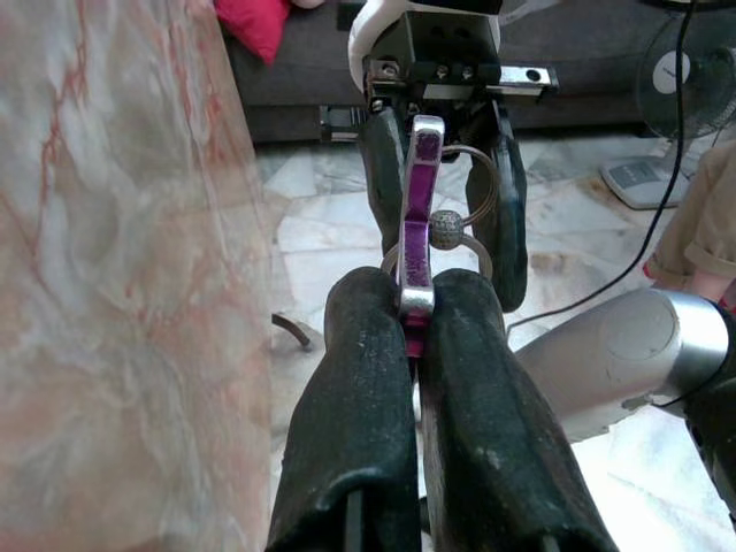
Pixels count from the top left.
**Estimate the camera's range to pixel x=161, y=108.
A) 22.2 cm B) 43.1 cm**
B)

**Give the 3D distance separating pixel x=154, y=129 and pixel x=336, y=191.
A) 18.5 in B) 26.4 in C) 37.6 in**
C)

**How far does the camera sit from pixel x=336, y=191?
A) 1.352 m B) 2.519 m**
A)

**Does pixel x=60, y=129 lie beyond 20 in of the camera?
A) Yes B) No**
B)

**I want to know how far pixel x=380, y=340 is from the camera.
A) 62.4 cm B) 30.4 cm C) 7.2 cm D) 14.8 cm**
C)

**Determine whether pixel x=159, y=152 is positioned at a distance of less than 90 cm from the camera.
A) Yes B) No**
A)

